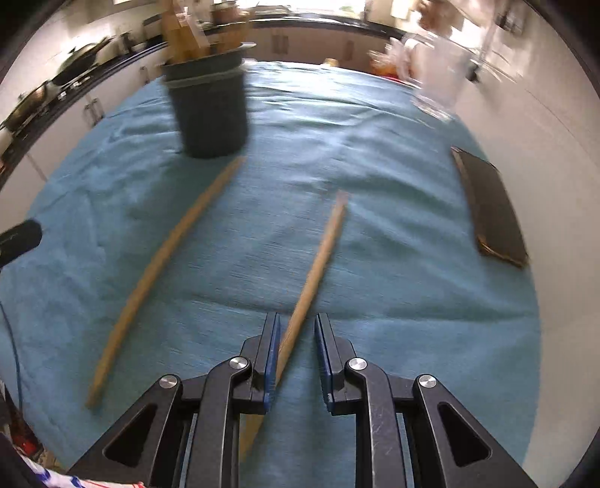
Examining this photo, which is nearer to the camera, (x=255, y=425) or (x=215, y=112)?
(x=255, y=425)

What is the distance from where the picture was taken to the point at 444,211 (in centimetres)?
17.7

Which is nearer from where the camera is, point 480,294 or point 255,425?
point 255,425

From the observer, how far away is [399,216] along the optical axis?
16.9cm

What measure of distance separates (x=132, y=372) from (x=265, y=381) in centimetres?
10.4

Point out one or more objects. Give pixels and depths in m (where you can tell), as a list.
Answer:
- clear glass jug [438, 78]
- dark phone [487, 210]: 0.173 m
- dark holder [210, 109]: 0.149 m

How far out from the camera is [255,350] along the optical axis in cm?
8.7

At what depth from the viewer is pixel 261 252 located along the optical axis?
5.92 inches

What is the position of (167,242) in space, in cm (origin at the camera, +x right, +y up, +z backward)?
(-9.5, 1.3, -15.2)

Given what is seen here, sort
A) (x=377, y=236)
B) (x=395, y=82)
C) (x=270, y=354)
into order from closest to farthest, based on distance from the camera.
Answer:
(x=270, y=354) → (x=377, y=236) → (x=395, y=82)

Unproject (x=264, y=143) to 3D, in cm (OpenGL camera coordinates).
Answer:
(-3.1, 11.4, -20.6)

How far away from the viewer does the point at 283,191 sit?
0.18 m

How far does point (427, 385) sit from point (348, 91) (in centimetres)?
38.6

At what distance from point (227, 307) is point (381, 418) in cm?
10.6

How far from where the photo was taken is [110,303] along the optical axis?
126 mm

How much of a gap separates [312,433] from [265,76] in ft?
1.56

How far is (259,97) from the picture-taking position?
26.1cm

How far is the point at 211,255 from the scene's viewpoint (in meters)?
0.15
